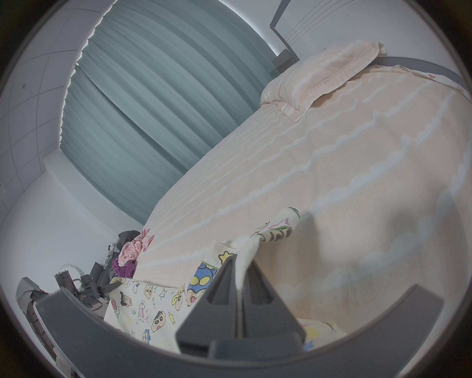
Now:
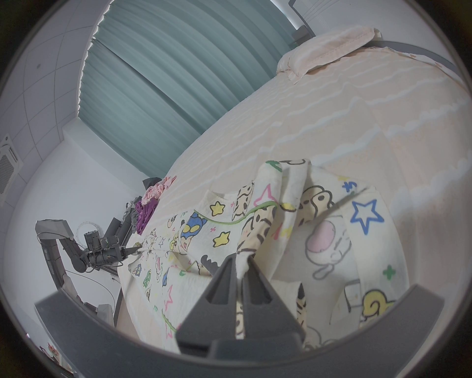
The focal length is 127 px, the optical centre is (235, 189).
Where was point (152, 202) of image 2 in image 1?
[128, 266]
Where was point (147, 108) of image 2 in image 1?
[127, 146]
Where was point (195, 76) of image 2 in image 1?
[175, 112]
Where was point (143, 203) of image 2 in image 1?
[120, 264]
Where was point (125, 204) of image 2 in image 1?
[107, 247]
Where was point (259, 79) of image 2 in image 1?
[242, 113]
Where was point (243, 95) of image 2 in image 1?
[226, 131]
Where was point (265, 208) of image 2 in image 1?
moved
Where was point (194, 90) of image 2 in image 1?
[174, 127]
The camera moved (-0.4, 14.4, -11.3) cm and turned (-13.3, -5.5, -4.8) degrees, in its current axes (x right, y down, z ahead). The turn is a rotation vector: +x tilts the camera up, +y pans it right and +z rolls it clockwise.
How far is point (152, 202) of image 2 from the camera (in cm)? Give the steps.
In image 1: (128, 266)
Lens distortion: too large to triangulate
Depth: about 67.8 cm
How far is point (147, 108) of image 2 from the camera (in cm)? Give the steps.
In image 1: (127, 146)
Lens distortion: too large to triangulate
Depth: about 132.4 cm
